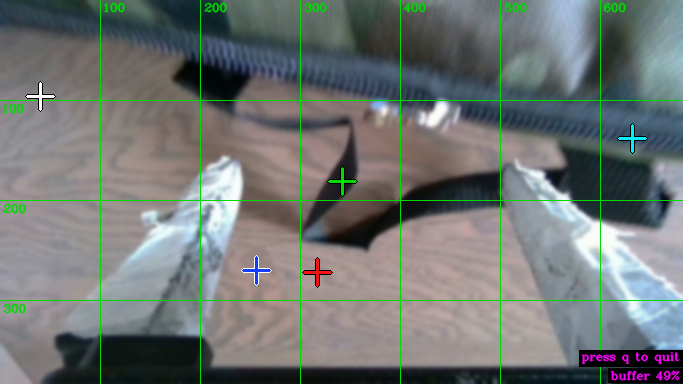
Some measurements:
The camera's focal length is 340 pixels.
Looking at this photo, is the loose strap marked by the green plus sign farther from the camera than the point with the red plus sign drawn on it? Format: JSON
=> {"answer": false}
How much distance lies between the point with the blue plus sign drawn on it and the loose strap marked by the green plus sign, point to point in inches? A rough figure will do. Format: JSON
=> {"answer_in": 5}
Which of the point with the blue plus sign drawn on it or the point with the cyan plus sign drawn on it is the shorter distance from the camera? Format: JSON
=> {"answer": "point with the cyan plus sign drawn on it"}
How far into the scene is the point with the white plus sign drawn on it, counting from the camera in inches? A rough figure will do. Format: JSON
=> {"answer_in": 11}
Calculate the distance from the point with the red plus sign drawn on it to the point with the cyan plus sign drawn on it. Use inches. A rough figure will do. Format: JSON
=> {"answer_in": 10}
